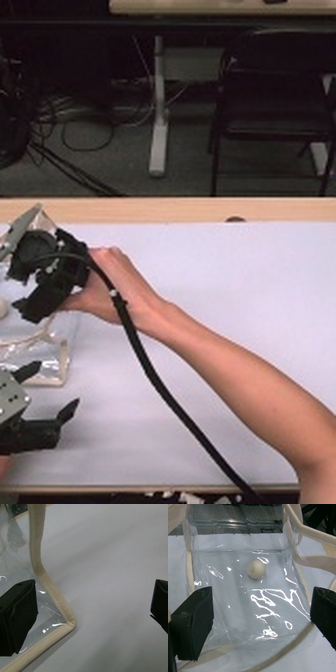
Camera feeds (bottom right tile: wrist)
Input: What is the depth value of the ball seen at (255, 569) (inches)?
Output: 13.3 inches.
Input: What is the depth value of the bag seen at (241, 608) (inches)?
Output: 11.7 inches.
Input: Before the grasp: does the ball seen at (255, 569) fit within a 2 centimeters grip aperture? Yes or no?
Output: No.
